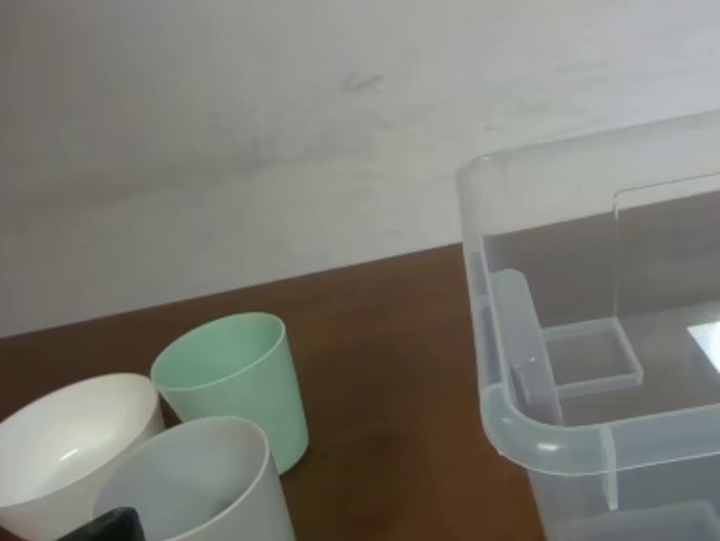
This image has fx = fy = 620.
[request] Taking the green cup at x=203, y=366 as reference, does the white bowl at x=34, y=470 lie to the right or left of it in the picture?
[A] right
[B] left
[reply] [B] left
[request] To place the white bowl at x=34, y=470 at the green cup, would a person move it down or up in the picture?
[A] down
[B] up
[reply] [B] up
